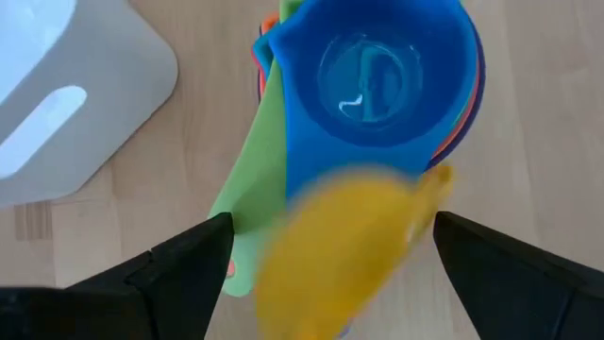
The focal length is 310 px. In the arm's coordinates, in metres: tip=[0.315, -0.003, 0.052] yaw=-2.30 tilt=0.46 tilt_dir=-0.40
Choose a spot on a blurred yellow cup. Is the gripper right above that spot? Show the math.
Blurred yellow cup: pixel (340, 249)
Spot straight below the gripper: (333, 224)
Offset right in the picture ≈ 0.004 m
Offset up in the picture ≈ -0.006 m
Picture right, in the arm's axes = (cos(yaw), sin(yaw)) = (cos(-2.30), sin(-2.30)) = (-0.666, -0.746)
Picture up, in the arm's axes = (-sin(yaw), cos(yaw)) = (0.746, -0.666)
Move = offset right * picture right + offset up * picture up = 0.004 * (-0.666, -0.746) + (-0.006) * (0.746, -0.666) = (-0.007, 0.001) m
New position = tip + move = (0.315, -0.003) + (-0.007, 0.001) = (0.308, -0.002) m
Distance to move = sqrt((-0.007)^2 + 0.001^2) = 0.007 m
Lined up (within 0.02 m)? 0.007 < 0.02, so yes
